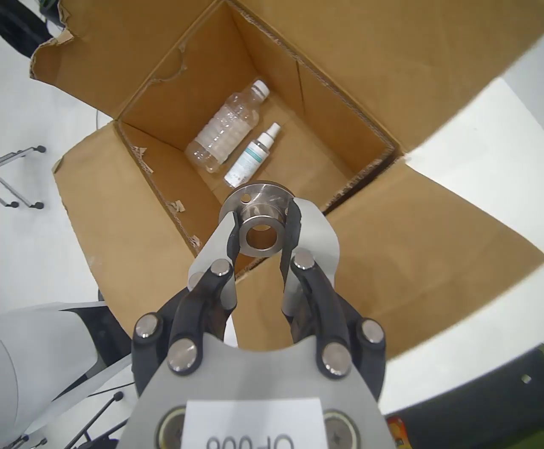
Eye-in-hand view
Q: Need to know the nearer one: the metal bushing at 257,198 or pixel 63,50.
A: metal bushing at 257,198
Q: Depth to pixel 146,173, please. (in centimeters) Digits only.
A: 27.1
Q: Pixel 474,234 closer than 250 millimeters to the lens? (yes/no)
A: Yes
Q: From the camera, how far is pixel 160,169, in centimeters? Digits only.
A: 30.3
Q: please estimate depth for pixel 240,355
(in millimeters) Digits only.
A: 59
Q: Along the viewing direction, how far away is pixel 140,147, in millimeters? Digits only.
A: 297
